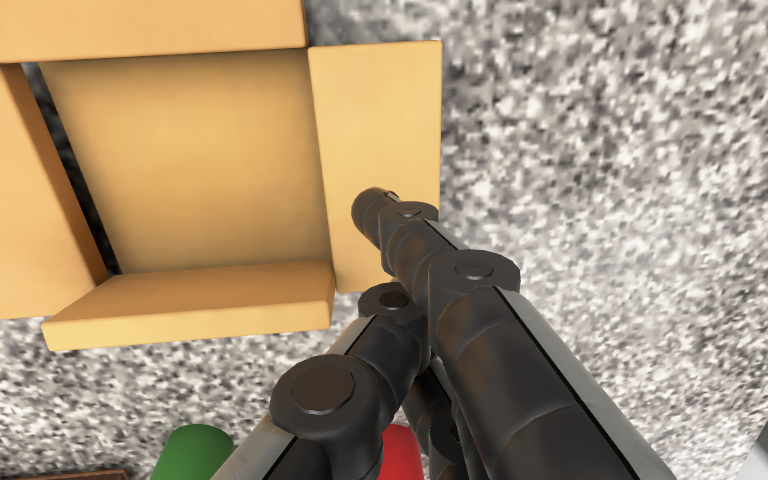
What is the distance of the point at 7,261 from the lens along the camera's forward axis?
0.21m

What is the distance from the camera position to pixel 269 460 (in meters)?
0.07

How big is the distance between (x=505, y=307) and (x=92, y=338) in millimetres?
198

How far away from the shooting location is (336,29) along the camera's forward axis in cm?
20.0

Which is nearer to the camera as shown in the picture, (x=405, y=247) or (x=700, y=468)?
(x=405, y=247)

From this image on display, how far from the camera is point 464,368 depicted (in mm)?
62

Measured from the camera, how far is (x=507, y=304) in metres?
0.07

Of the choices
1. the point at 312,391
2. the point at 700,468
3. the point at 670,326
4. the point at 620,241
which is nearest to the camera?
the point at 312,391

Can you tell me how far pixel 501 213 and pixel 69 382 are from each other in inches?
12.58

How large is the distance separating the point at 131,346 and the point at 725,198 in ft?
1.31

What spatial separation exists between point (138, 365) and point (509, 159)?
0.28 meters

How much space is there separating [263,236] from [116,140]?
8.9 cm

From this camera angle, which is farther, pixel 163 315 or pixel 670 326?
pixel 670 326

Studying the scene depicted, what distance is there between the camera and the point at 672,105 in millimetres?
228

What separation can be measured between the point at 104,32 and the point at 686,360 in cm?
42.6

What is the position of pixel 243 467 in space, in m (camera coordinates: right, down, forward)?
(-0.023, 0.037, 0.066)

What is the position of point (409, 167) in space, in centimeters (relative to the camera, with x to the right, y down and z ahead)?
(1.3, -3.6, 20.5)

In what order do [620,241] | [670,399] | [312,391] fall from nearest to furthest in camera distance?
[312,391]
[620,241]
[670,399]

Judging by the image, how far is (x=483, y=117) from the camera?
22.4 cm

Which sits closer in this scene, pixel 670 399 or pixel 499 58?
pixel 499 58

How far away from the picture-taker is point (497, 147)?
0.23 m

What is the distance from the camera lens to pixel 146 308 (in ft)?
0.63

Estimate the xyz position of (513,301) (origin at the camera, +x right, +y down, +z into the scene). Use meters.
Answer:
(0.022, 0.010, 0.069)
